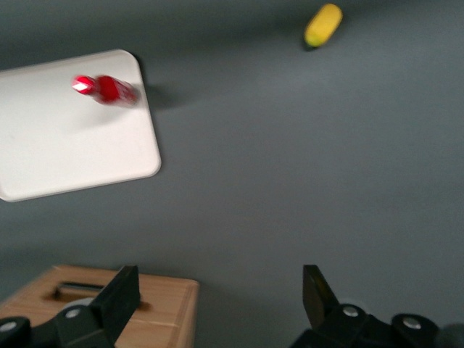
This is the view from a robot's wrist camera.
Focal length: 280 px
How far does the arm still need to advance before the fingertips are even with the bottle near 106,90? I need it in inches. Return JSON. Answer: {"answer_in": 12.4}
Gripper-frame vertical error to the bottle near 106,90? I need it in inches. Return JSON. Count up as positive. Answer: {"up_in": 5.9}
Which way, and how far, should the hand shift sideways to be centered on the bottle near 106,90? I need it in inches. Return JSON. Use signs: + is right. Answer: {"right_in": -7.9}
